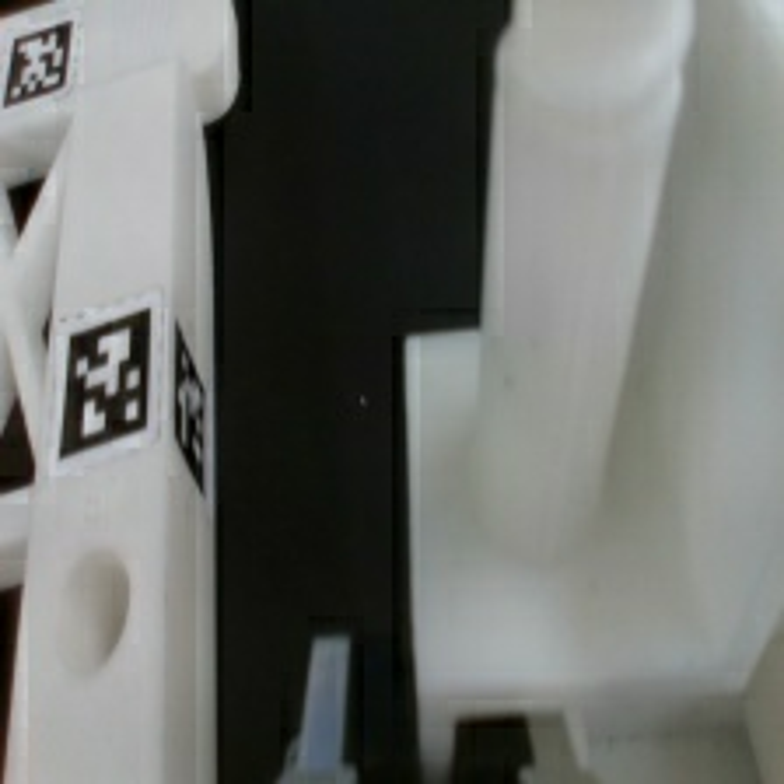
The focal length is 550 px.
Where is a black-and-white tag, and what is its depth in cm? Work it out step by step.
Pixel: (106, 362)
Endpoints: (56, 381), (157, 385)
Size in pixels = sqrt((157 - 56)^2 + (385 - 381)^2) = 101 px
Physical size ≈ 2.5 cm
Depth = focal length * physical size / size in pixels = 550 * 2.5 / 101 = 13.6 cm
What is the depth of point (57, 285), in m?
0.140
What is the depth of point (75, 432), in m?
0.126
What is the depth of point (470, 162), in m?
0.184
